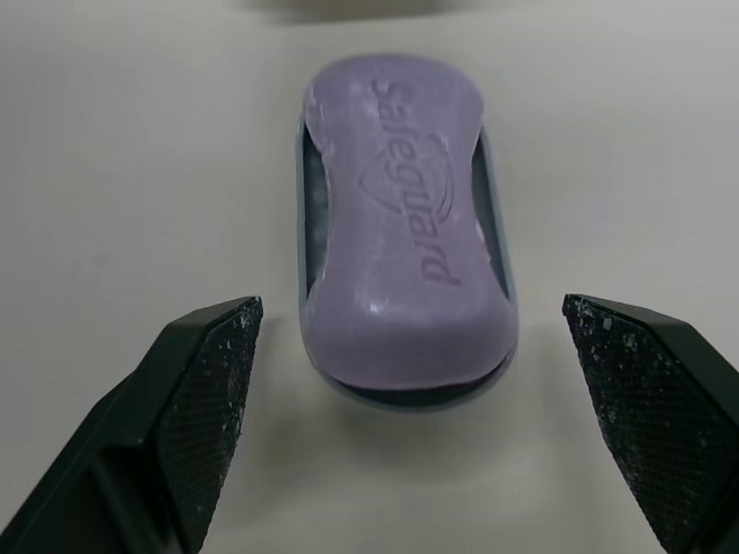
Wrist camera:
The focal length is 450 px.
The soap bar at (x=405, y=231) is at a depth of 9.9 cm.
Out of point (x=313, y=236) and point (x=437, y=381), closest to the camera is point (x=437, y=381).
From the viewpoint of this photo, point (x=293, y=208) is 12.9 cm away.
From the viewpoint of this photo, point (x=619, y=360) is 8.1 cm away.
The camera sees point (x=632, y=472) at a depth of 7.8 cm.
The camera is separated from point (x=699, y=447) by 6.2 cm.
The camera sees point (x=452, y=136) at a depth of 11.3 cm.
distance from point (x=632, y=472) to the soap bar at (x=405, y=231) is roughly 6.2 cm
